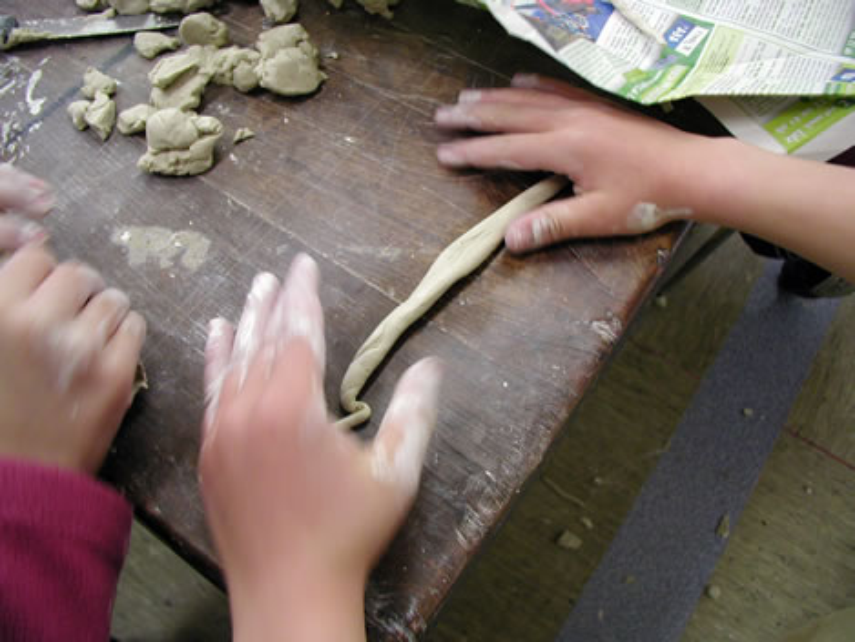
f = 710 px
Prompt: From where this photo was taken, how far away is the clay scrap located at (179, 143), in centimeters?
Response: 41.4 centimeters or so.

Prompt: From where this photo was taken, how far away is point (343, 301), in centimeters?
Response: 38.7 centimeters or so.

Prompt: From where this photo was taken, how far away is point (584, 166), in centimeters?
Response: 39.3 centimeters or so.

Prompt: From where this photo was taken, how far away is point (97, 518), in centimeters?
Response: 31.1 centimeters or so.

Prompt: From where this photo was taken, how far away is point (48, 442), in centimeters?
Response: 32.4 centimeters or so.

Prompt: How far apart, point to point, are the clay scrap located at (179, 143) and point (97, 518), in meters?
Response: Somewhere around 0.217 meters.

